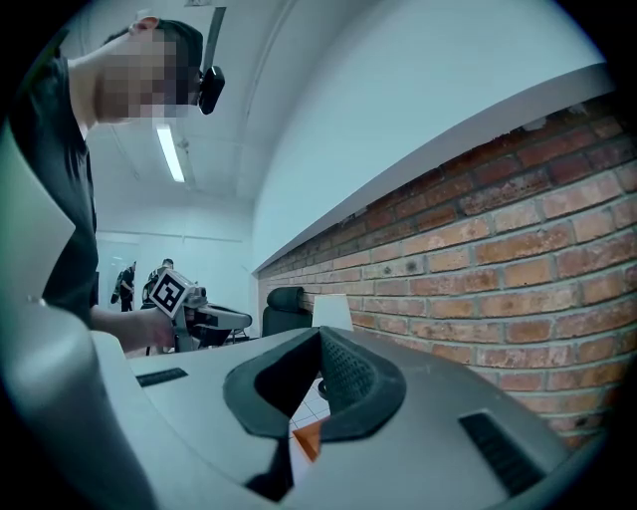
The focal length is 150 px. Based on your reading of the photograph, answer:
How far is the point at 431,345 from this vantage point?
1.036 ft

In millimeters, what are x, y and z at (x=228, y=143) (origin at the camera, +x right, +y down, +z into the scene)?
(-1393, -1680, 1764)

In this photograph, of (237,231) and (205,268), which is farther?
(237,231)

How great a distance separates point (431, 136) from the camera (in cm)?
21.8

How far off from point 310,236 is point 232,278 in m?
2.747

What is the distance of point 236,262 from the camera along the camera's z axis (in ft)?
9.607

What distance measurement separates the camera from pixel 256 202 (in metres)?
2.887

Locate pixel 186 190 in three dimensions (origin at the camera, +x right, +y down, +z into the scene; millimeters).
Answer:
(-2999, -1437, 2563)

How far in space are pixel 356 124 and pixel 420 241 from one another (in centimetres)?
43.9

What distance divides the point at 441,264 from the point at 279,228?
1057mm

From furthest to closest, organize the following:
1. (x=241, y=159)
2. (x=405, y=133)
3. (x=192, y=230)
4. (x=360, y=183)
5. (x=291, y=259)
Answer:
(x=192, y=230)
(x=241, y=159)
(x=291, y=259)
(x=360, y=183)
(x=405, y=133)

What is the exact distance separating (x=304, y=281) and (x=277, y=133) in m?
2.021

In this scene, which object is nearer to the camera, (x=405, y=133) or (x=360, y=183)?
(x=405, y=133)

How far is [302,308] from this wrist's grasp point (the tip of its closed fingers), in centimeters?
94.1

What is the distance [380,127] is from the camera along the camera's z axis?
328mm

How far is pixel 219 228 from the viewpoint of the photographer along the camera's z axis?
9.350 feet

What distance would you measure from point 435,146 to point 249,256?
11.035 feet

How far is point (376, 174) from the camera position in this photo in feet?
1.146

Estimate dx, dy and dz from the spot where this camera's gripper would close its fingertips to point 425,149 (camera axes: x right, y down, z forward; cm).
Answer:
(23.5, -28.1, 14.1)

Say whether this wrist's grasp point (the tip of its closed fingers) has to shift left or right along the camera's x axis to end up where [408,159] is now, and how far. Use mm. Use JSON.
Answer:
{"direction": "right", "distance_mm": 210}

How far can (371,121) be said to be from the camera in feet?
1.160

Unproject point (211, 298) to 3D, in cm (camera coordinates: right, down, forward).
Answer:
(-218.9, 87.6, 257.9)

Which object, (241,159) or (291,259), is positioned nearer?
(291,259)

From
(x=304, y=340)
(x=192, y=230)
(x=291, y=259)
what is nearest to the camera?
(x=304, y=340)

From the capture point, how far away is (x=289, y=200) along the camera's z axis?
0.975m

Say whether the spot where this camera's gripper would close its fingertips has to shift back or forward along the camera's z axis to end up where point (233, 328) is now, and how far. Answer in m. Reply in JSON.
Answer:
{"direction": "forward", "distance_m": 0.127}

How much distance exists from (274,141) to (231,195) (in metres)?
1.828
